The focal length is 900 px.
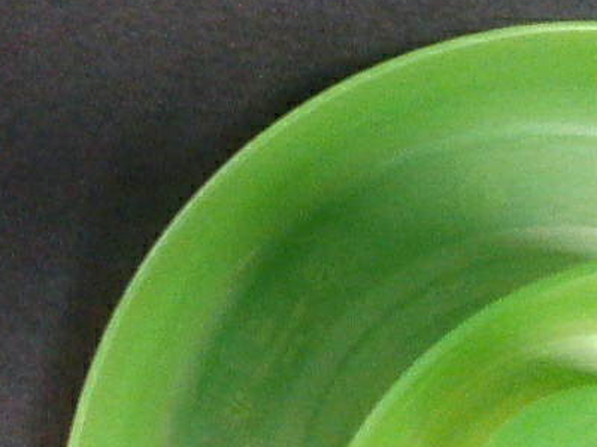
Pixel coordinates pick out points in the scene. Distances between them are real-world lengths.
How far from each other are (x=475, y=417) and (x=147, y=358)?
65mm

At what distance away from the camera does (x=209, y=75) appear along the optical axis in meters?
0.18

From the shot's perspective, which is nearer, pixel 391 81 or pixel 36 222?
pixel 391 81

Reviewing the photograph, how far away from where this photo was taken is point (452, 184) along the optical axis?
0.18 meters

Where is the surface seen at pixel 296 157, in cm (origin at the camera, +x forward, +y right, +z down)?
(16.8, 0.0, -1.2)

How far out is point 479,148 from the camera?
17.7cm

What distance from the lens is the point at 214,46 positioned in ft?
0.60

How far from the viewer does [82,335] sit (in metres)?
0.19

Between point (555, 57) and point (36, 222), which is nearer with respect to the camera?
point (555, 57)

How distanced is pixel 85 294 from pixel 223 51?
0.06m

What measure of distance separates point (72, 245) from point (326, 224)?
0.171 ft

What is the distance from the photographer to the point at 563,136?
177 millimetres

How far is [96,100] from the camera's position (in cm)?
18.4

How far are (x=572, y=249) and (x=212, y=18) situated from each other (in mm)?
85

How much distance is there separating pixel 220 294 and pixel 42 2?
6.9 centimetres

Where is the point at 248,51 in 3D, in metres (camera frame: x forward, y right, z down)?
(0.183, -0.010, -0.035)

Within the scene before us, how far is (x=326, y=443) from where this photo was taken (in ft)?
0.60

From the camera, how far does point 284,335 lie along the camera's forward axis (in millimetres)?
182

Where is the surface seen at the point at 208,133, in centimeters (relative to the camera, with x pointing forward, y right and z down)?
(18.4, -1.8, -1.8)
